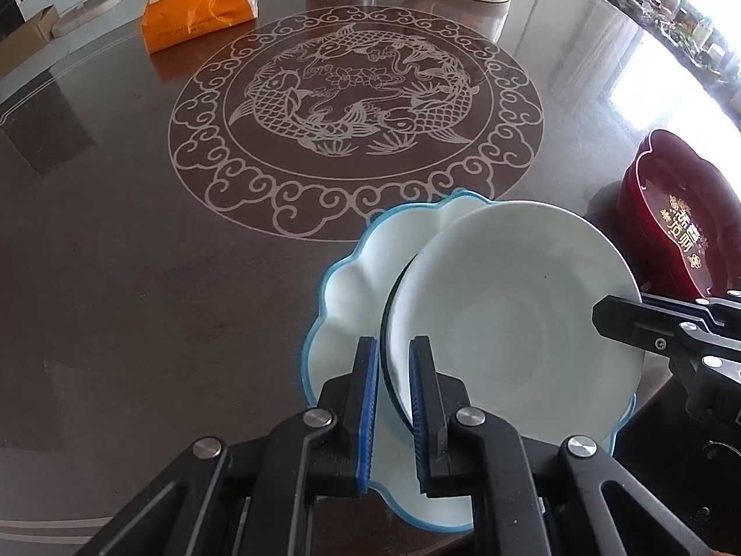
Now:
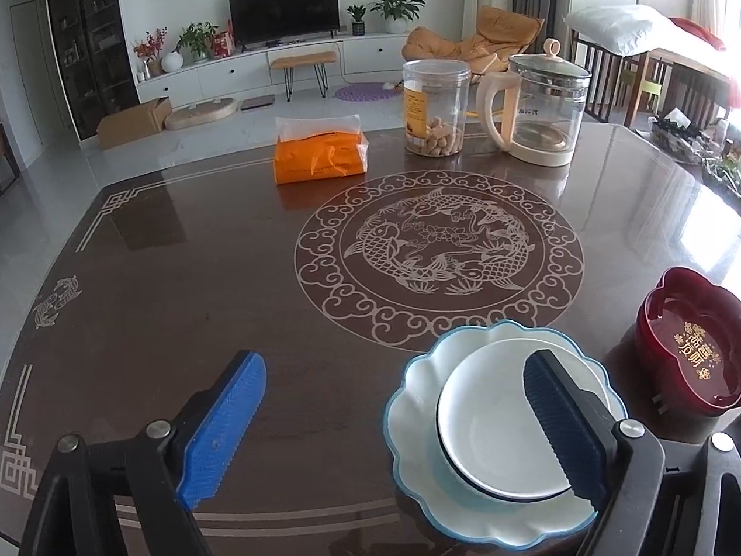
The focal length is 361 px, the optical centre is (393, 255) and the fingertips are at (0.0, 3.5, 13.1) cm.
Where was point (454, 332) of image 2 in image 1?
[388, 215]
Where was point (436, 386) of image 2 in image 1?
[372, 298]
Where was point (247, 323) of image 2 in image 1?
[119, 243]
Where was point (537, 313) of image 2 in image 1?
[494, 174]
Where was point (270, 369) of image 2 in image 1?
[150, 302]
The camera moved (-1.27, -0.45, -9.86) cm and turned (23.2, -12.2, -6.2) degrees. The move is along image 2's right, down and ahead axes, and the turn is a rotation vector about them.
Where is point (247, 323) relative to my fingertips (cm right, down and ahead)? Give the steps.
Match in image 1: (119, 243)
Lens distortion: too large to triangulate
Estimated depth ~ 34.4 cm
Right of the camera ~ -14.9 cm
Down from the camera ~ 6.9 cm
From the fingertips = (right, down, depth) - fingertips = (-14.9, 6.9, 34.4) - (0.0, 3.5, 13.1) = (-14.9, 3.4, 21.3) cm
Would the fingertips close on that exact spot? no
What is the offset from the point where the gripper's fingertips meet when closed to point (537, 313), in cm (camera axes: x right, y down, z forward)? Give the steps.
Match in image 1: (494, 174)
Lens distortion: too large to triangulate
Estimated depth ~ 34.7 cm
Right of the camera ~ 14.9 cm
Down from the camera ~ 5.9 cm
From the fingertips = (right, down, depth) - fingertips = (14.9, 5.9, 34.7) - (0.0, 3.5, 13.1) = (14.9, 2.4, 21.6) cm
Would the fingertips close on that exact spot? no
